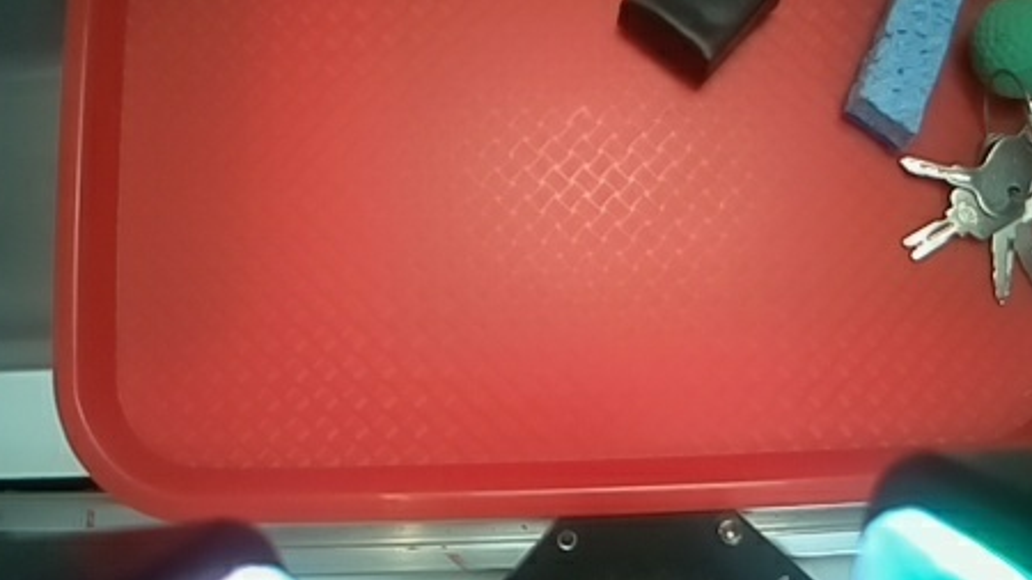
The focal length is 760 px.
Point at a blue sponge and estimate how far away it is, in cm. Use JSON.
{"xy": [890, 95], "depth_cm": 28.4}
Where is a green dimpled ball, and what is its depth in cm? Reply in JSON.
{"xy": [1028, 42], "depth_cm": 27.1}
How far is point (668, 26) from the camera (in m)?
0.28
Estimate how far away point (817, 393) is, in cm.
29.5
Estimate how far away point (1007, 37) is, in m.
0.27
